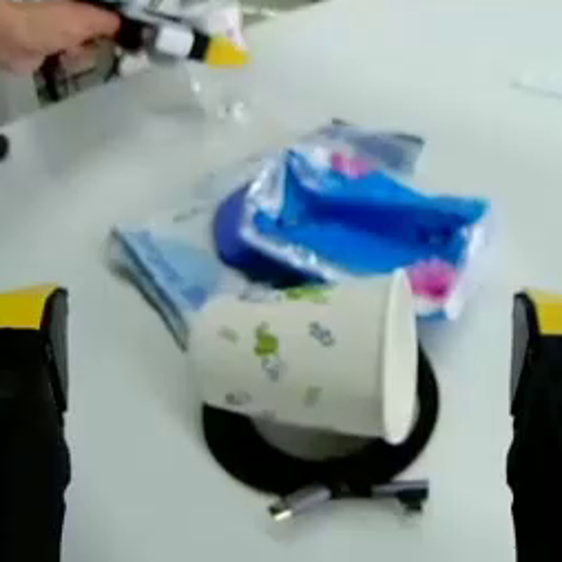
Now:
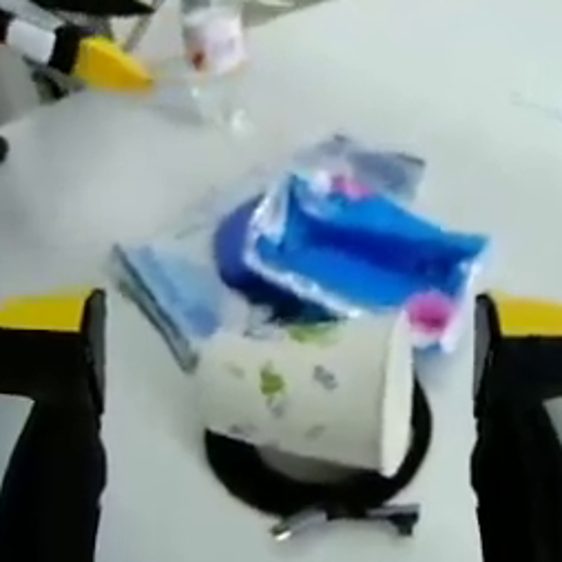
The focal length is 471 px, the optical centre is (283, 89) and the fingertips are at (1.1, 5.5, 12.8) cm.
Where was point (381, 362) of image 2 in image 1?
[379, 318]
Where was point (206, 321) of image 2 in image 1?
[204, 300]
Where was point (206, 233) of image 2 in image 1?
[204, 217]
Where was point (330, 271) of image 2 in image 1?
[329, 242]
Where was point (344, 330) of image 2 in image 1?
[340, 290]
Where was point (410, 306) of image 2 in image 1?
[412, 272]
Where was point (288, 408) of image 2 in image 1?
[284, 370]
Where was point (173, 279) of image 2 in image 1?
[171, 261]
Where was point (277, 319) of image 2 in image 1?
[275, 289]
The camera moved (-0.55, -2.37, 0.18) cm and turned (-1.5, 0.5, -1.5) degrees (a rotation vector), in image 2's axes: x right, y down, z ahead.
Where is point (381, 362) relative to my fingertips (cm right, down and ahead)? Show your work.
In image 1: (379, 318)
Lens distortion: too large to triangulate
Depth by eye ≈ 14.5 cm
Right of the camera ≈ 3.5 cm
Down from the camera ≈ 9.7 cm
From the fingertips = (right, down, depth) − fingertips = (3.5, 9.7, 14.5) − (1.1, 5.5, 12.8) = (2.4, 4.2, 1.7) cm
Would the fingertips close on that exact spot? no
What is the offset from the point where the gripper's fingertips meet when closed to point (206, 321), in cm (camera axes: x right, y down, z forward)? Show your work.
In image 1: (204, 300)
Lens distortion: too large to triangulate
Depth by eye ≈ 25.0 cm
Right of the camera ≈ -4.5 cm
Down from the camera ≈ 13.7 cm
From the fingertips = (right, down, depth) − fingertips = (-4.5, 13.7, 25.0) − (1.1, 5.5, 12.8) = (-5.6, 8.2, 12.2) cm
Would the fingertips close on that exact spot? no
